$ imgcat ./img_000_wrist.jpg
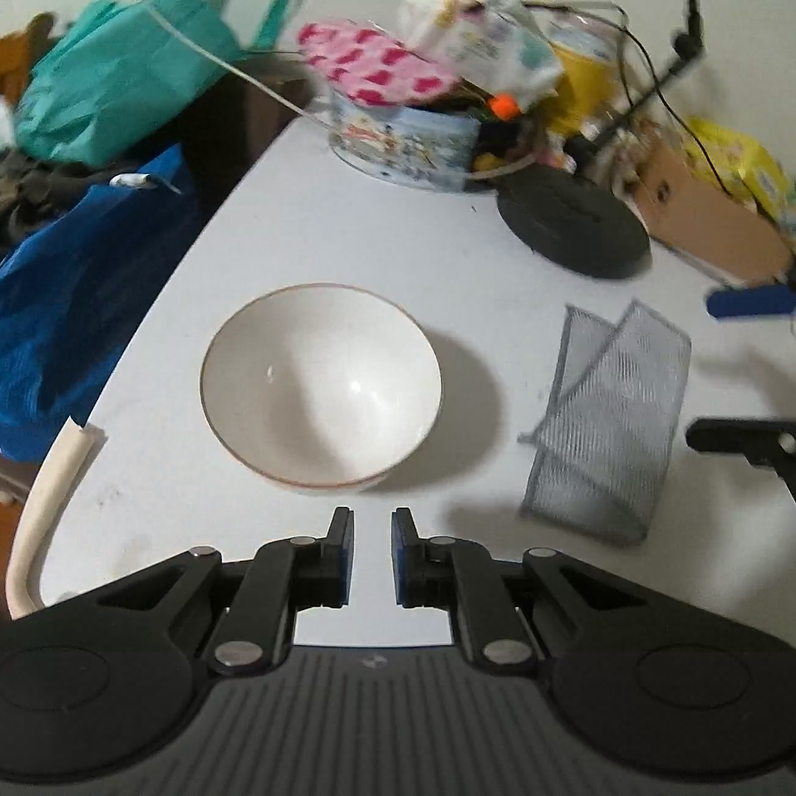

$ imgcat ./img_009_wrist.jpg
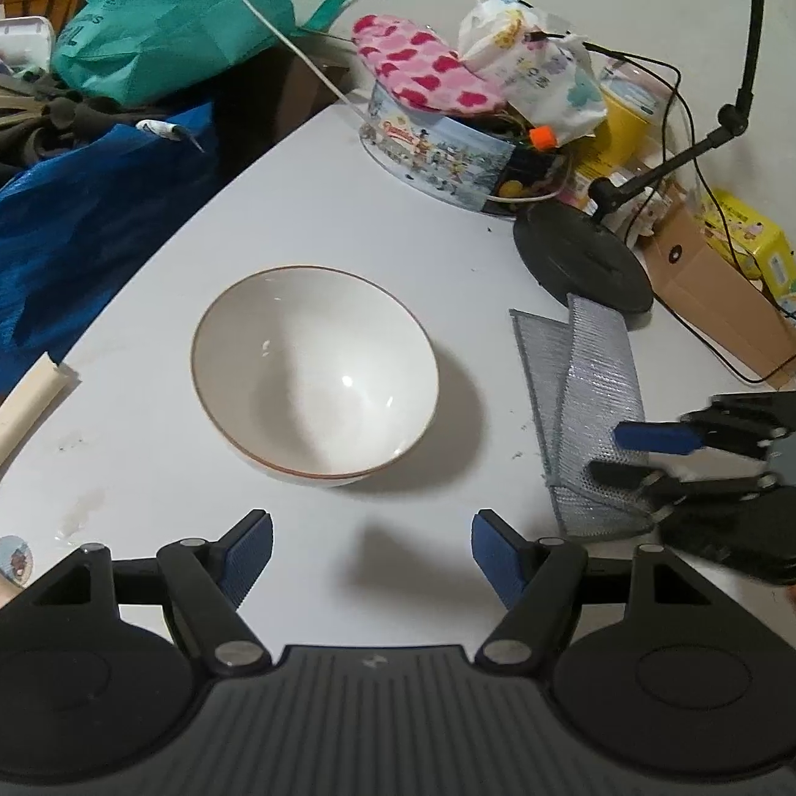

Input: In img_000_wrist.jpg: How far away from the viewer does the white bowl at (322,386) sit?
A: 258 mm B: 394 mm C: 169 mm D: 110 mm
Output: A
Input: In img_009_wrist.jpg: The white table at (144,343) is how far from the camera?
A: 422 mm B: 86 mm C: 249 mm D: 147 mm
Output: C
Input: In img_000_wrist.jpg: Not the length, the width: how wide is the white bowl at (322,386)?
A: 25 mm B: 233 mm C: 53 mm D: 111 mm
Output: D
